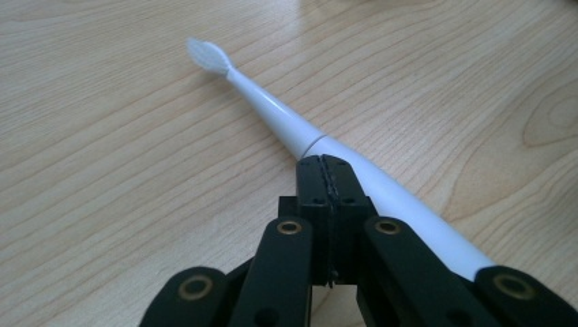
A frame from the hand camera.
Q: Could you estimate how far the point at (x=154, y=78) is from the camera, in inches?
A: 6.1 inches
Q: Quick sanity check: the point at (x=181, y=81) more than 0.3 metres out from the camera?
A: Nope
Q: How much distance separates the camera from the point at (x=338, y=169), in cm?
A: 9.2 centimetres
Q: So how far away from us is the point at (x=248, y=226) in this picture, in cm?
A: 12.0 centimetres
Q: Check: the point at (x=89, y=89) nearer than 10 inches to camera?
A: Yep
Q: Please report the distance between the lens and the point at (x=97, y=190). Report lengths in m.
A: 0.129 metres
